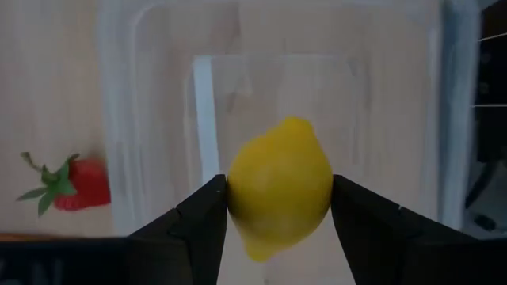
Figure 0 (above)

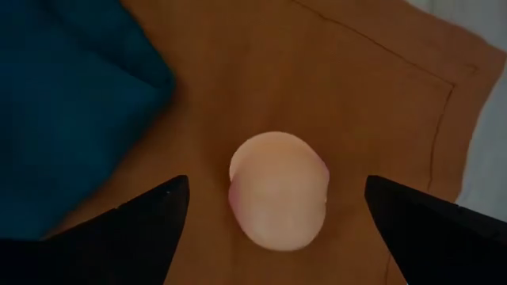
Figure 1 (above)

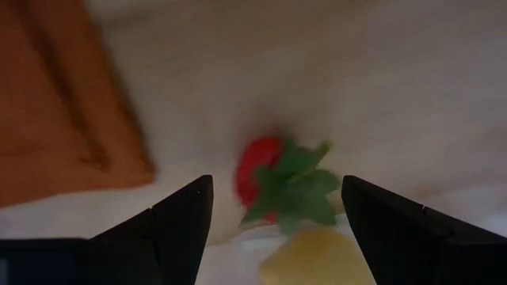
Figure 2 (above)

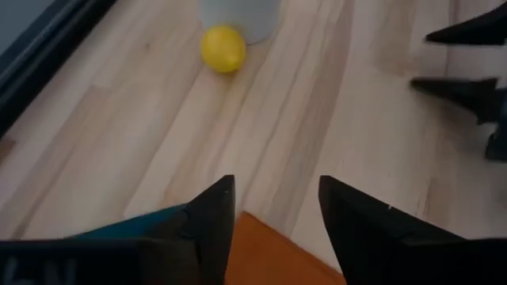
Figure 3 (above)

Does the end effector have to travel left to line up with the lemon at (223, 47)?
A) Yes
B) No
A)
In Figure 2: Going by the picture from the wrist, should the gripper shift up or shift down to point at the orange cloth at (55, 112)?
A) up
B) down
A)
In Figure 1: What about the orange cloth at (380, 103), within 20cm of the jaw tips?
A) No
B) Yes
B)
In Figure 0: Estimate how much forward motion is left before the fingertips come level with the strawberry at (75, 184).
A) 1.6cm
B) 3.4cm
B)
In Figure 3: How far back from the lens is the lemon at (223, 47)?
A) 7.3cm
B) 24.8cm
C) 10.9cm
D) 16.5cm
B)
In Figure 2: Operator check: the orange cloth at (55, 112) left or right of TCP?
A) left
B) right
A)
